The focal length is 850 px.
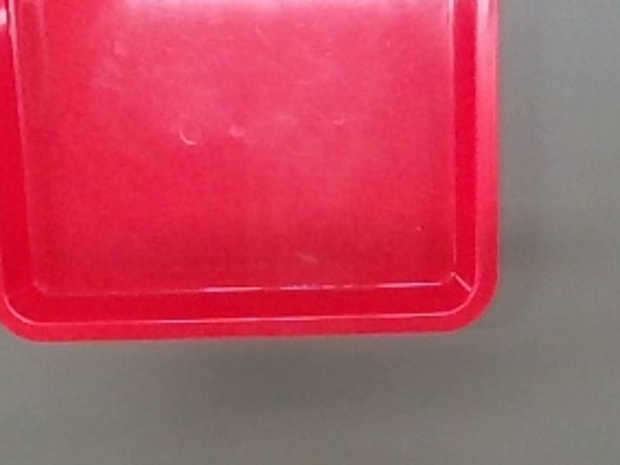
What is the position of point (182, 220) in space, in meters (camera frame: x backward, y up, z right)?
(-0.569, 0.008, -0.084)

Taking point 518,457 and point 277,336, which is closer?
point 277,336

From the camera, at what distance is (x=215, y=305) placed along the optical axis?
0.567 metres

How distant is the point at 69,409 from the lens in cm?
60.1

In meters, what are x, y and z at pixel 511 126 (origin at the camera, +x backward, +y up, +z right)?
(-0.553, 0.070, 0.133)

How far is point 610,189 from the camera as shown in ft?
1.838

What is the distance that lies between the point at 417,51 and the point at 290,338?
0.211 meters

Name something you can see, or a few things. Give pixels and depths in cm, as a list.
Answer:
- red tray (231, 121): 55.5 cm

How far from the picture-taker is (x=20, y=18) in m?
0.546

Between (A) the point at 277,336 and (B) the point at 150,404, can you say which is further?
(B) the point at 150,404

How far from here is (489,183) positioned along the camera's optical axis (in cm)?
53.4

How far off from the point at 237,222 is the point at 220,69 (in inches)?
3.99

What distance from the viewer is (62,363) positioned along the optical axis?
59.4 cm

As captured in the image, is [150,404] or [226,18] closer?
[226,18]

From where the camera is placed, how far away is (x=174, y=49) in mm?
547

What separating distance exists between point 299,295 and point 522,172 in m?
0.170

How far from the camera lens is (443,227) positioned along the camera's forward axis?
566 millimetres

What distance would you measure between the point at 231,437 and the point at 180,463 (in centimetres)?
4.1
